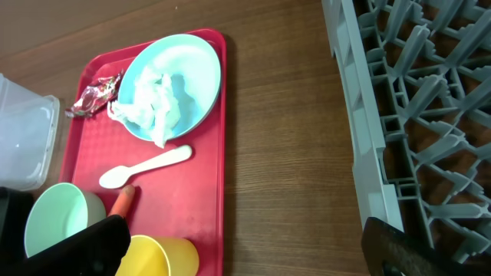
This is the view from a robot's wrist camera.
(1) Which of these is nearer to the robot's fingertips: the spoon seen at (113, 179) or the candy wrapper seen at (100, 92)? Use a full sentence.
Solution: Checking the spoon against the candy wrapper seen at (100, 92), the one nearer my gripper is the spoon.
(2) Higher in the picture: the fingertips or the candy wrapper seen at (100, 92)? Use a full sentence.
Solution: The candy wrapper seen at (100, 92) is higher in the picture.
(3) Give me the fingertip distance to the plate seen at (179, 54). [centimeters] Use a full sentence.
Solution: Distance from the claw tips to the plate is estimated at 38 cm.
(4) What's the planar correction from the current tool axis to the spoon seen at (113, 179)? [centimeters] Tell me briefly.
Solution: The gripper should go 20 cm left and 15 cm down.
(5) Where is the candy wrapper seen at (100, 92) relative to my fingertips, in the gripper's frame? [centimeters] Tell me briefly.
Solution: Shift 26 cm left, 4 cm down and 36 cm forward.
